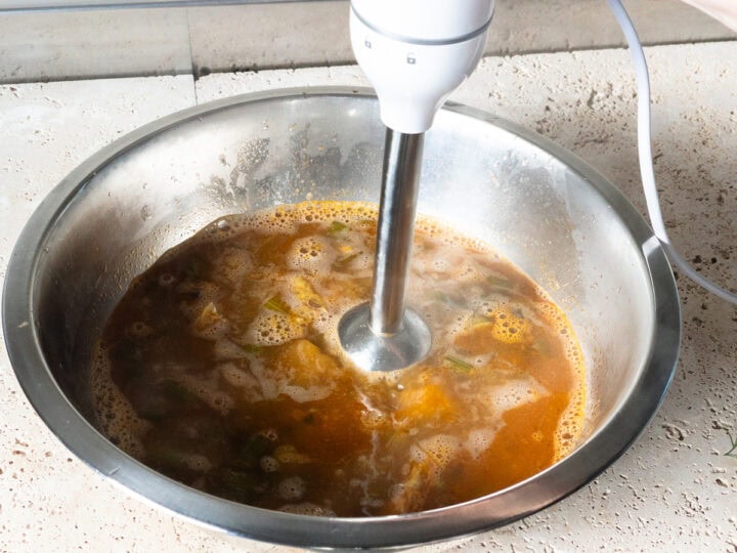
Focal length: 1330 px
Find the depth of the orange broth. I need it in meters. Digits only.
0.873

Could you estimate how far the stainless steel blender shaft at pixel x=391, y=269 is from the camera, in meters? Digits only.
0.837

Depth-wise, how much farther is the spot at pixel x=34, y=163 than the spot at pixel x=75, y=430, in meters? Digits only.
0.271

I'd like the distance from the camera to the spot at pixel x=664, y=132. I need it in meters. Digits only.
1.077

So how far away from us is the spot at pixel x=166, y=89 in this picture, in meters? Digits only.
1.096

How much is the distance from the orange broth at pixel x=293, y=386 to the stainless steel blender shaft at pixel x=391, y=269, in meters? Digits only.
0.106

